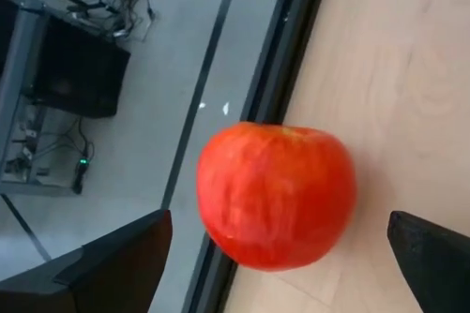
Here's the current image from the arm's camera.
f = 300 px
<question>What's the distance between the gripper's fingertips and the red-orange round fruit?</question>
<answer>1.2 cm</answer>
